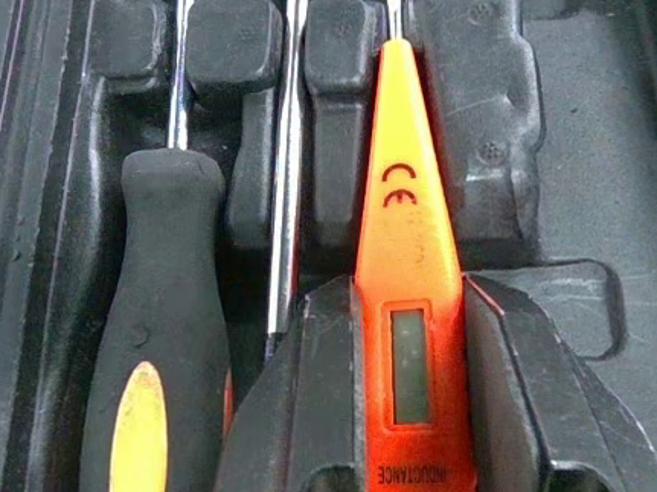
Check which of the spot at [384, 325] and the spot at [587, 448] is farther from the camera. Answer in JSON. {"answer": "spot at [384, 325]"}
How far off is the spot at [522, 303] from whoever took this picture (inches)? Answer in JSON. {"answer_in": 3.2}
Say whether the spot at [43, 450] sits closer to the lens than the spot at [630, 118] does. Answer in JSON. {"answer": true}
